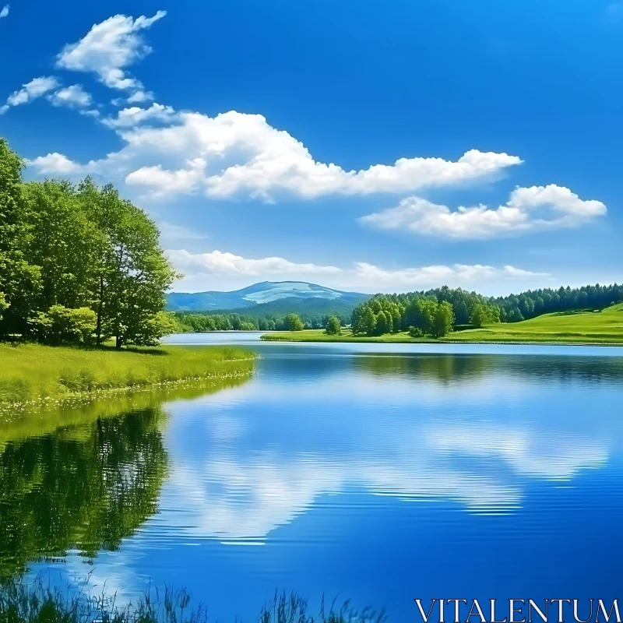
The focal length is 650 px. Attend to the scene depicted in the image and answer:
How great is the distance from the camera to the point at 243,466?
19.9 m

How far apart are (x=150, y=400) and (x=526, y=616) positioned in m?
30.7

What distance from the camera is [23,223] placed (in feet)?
174

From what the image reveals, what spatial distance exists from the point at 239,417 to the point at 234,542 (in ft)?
59.6

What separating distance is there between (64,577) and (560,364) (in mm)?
72874

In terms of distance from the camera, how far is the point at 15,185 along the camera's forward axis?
2056 inches

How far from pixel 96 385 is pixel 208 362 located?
18.6 m

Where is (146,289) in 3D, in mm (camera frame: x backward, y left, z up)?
(-64250, 16395, 2199)

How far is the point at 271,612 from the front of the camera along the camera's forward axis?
32.0ft

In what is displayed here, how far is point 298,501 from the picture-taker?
16000mm

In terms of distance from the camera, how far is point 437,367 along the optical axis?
7019cm

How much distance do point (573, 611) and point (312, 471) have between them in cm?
1017

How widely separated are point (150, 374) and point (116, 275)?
19.8m

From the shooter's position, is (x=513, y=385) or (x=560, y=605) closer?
(x=560, y=605)

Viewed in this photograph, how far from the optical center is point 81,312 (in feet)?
182

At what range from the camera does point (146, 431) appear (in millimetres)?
26359

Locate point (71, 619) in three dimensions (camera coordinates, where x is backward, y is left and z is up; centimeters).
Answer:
(-848, 314, -403)

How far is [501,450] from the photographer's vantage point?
906 inches

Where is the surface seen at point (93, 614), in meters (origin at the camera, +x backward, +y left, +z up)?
(-9.24, 3.10, -4.31)

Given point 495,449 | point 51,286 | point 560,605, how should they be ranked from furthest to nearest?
point 51,286 > point 495,449 > point 560,605

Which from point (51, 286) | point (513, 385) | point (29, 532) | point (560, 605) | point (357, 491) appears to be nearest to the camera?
point (560, 605)

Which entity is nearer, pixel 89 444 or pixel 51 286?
pixel 89 444

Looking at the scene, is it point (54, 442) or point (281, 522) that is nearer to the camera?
point (281, 522)
